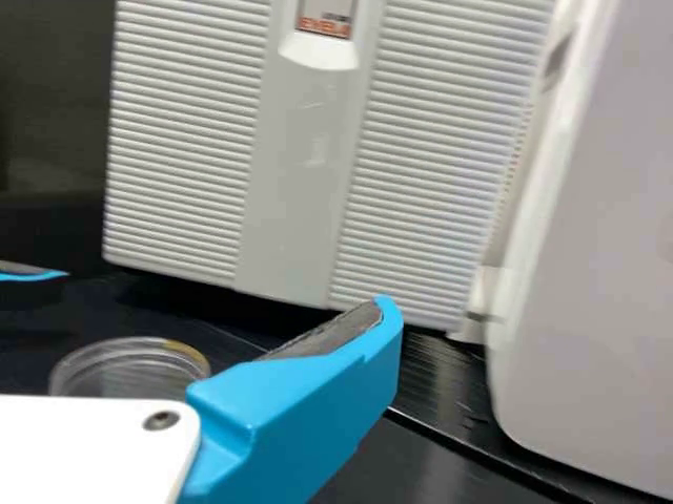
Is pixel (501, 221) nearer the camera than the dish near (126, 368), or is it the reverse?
That's the dish near (126, 368).
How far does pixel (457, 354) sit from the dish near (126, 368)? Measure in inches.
Estimated: 11.7 in.
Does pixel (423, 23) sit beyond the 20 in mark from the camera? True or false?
false
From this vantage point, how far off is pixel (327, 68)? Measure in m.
0.357 m or so.
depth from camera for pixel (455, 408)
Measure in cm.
Roughly 36.1 cm.
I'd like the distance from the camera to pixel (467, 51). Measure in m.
It's roughly 0.343 m from the lens.
